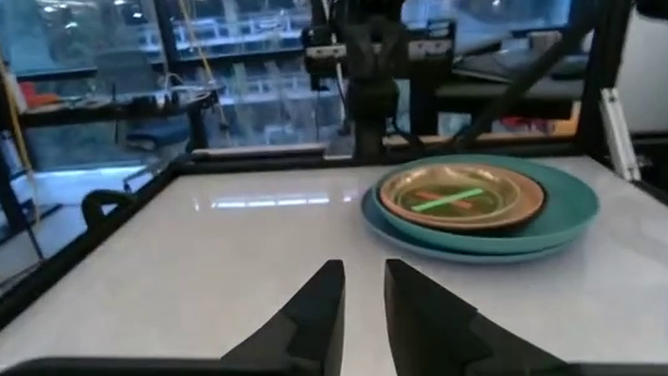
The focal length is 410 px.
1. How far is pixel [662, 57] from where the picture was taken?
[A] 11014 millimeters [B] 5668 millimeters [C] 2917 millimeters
[C]
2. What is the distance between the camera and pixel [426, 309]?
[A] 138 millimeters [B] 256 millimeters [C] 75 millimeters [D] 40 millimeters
[C]
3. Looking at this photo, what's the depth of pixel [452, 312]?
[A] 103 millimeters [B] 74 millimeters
[B]
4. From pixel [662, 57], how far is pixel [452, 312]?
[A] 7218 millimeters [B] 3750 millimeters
[B]
